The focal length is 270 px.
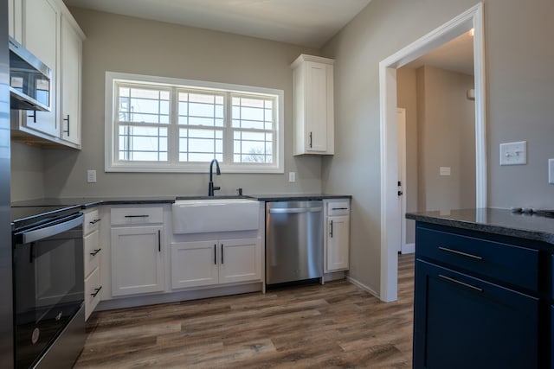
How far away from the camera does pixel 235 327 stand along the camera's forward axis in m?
2.02

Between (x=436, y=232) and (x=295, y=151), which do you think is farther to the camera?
(x=295, y=151)

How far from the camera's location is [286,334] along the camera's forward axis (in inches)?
75.6

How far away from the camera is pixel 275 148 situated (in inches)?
135

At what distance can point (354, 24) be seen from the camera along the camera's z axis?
287cm

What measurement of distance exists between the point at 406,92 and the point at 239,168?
2762mm

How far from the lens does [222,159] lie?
3.18 meters

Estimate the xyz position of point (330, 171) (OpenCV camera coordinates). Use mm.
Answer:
(669, -163, 3354)

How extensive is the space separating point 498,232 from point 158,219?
7.64ft

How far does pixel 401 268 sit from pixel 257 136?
8.14ft

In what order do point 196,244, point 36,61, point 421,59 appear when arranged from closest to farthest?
point 36,61 < point 196,244 < point 421,59

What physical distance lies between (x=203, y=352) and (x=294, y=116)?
8.71 ft

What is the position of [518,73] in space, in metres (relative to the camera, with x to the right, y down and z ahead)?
(1.28, -0.59, 1.41)

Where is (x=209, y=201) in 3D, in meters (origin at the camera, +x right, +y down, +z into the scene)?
(-0.64, 0.16, 2.53)

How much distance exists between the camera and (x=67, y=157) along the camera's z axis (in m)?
2.63

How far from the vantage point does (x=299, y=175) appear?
11.3 feet

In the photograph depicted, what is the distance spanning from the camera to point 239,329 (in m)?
1.98

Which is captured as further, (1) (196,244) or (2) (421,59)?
(2) (421,59)

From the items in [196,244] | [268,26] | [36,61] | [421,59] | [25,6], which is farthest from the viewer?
[421,59]

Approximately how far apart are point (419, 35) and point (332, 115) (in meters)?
1.29

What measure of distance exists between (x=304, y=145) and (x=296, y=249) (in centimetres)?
120

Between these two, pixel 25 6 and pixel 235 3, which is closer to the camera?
pixel 25 6

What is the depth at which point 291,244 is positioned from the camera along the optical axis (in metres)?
2.73
